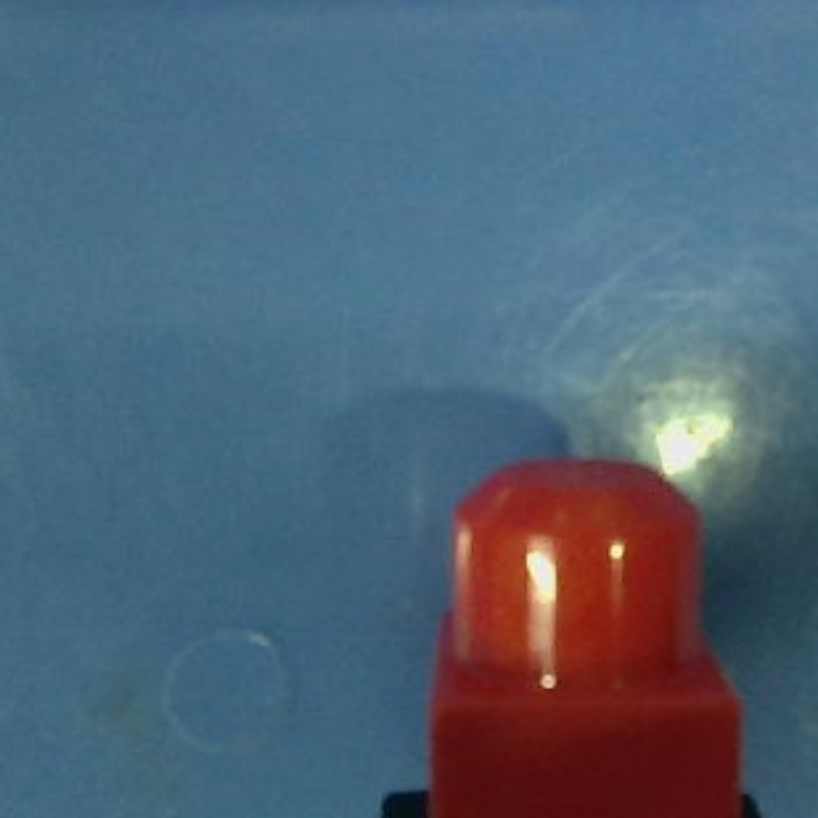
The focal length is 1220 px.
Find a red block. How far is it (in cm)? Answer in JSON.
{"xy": [581, 697], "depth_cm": 13.0}
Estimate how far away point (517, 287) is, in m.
0.16
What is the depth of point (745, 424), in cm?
17.0
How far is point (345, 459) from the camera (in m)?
0.16
